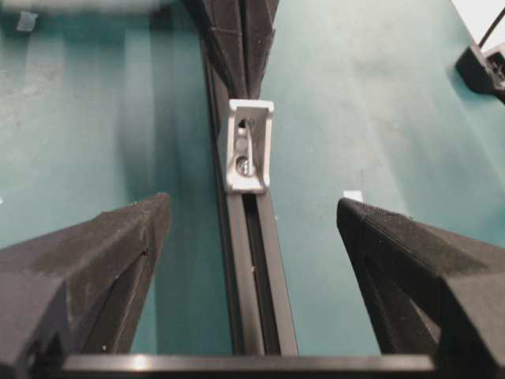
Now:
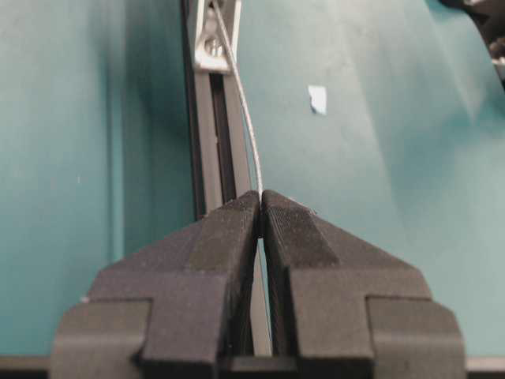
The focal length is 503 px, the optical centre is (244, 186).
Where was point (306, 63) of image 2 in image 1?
[339, 166]
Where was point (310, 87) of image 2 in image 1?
[345, 192]
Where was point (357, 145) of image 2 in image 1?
hidden
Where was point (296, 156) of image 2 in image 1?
[336, 268]
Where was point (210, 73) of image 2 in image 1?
[242, 194]
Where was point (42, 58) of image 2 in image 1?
[73, 182]
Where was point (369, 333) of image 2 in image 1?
out of view
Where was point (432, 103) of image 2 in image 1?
[474, 198]
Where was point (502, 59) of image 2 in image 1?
out of view
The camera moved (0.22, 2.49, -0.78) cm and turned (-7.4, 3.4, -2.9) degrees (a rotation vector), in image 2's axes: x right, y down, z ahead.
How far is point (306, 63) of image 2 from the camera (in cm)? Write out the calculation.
Same point in image 1: (339, 166)
Lens distortion: small
With the camera's turn undone = (339, 166) rotated by (7.4, -3.4, 2.9) degrees = (312, 105)
Disparity in y = 105 - 63 = 42 px
Pixels from centre = 105 - 186 = -81 px
Depth = (focal length * move down - pixels from centre * move ahead) / disparity = (503 * 2.49 - (-81) * (-0.78)) / 42 = (1252.47 - 63.18) / 42 = 1189.29 / 42 = 28.3 cm
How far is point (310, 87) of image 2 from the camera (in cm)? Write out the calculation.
Same point in image 1: (345, 192)
Lens distortion: small
With the camera's turn undone = (345, 192) rotated by (7.4, -3.4, 2.9) degrees = (316, 131)
Disparity in y = 131 - 87 = 44 px
Pixels from centre = 131 - 186 = -55 px
Depth = (focal length * move down - pixels from centre * move ahead) / disparity = (503 * 2.49 - (-55) * (-0.78)) / 44 = (1252.47 - 42.9) / 44 = 1209.57 / 44 = 27.5 cm
